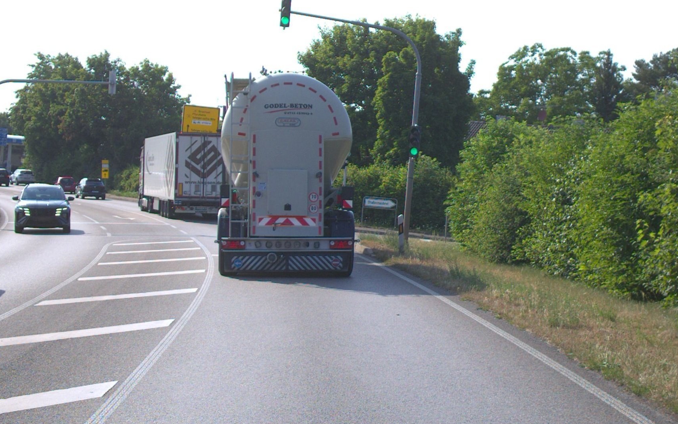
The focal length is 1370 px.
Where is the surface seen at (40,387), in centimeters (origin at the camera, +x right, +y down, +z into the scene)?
(-234, 137, 1072)

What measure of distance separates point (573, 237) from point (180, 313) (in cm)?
1035

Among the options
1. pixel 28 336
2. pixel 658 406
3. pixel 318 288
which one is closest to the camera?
pixel 658 406

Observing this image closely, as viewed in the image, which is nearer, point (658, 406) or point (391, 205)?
point (658, 406)

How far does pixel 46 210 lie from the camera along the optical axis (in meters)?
47.1

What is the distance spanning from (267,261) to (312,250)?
32.9 inches

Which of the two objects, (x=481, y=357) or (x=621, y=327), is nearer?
(x=481, y=357)

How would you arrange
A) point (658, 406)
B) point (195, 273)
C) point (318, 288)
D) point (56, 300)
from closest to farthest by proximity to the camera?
point (658, 406), point (56, 300), point (318, 288), point (195, 273)

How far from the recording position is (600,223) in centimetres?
2247

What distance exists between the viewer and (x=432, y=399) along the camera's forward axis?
10.3 meters

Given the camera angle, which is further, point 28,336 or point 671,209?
point 671,209

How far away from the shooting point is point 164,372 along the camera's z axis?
38.4 feet

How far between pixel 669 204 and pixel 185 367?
9.90 metres

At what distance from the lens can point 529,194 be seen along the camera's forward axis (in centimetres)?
3138

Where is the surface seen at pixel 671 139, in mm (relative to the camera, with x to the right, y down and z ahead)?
(4600, -996, 18856)

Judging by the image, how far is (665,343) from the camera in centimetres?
1402

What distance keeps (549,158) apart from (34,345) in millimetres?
17938

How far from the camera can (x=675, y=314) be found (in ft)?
56.3

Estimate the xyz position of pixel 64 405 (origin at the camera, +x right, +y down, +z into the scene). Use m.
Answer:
(-1.97, 1.38, 9.83)

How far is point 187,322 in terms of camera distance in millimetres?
16285

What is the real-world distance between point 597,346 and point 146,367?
4565mm

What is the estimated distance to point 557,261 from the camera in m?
28.1

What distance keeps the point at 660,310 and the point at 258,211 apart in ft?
32.1
